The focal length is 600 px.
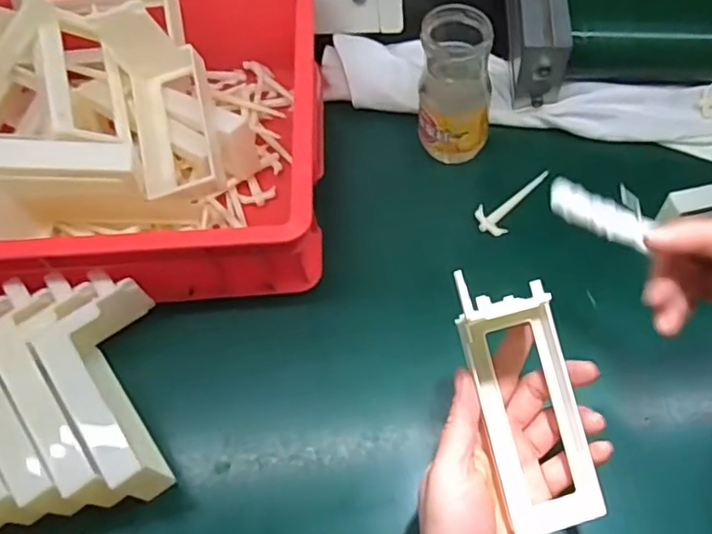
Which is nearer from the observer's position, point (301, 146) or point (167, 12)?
point (301, 146)

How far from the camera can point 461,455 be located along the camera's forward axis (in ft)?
1.00

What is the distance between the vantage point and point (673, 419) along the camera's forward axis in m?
0.39

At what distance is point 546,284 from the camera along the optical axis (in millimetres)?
462

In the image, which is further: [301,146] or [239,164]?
[239,164]

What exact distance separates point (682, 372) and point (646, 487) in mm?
91

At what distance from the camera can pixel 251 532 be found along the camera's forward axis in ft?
1.31

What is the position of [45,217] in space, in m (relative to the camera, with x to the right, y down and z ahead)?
(-0.220, -0.036, 0.492)

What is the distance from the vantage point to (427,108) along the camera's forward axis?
0.49m

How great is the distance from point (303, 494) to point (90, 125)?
0.34 m

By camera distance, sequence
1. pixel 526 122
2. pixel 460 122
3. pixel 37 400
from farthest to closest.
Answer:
1. pixel 526 122
2. pixel 460 122
3. pixel 37 400

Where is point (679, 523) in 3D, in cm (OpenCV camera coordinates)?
(21.2, 16.8, 35.8)

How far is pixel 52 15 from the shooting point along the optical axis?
0.49 metres

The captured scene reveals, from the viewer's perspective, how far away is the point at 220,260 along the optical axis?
17.79 inches

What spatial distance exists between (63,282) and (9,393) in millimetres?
77

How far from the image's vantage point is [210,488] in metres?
0.41

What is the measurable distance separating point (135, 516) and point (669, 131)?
0.52 m

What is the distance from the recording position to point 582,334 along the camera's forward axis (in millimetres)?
442

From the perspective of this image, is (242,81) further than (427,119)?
Yes

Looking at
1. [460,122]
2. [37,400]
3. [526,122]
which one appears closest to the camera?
[37,400]

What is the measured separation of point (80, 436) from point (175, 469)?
0.208 ft

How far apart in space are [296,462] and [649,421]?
9.74 inches

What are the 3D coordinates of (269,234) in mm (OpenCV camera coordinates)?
(-52, -21, 411)
